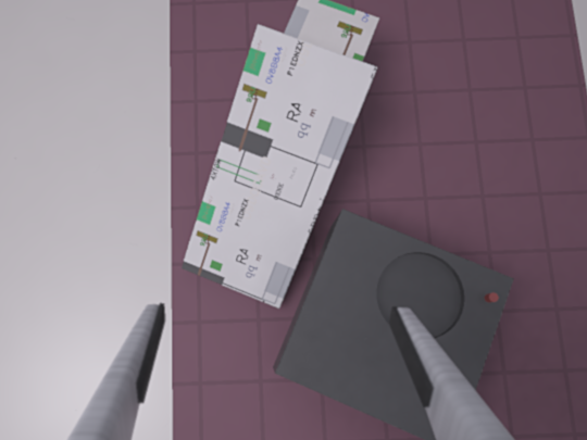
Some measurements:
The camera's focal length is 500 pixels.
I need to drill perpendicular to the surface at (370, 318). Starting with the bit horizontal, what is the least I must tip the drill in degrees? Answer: 90 deg
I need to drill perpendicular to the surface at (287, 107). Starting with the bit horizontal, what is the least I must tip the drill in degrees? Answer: 60 deg
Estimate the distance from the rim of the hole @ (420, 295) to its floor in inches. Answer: 0.2 in
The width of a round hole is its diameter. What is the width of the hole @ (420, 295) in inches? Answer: 2.0 in
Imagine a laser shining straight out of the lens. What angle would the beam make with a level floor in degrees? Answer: 77 deg
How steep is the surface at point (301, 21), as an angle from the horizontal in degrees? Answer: 0 deg
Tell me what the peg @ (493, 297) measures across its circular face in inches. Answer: 0.2 in
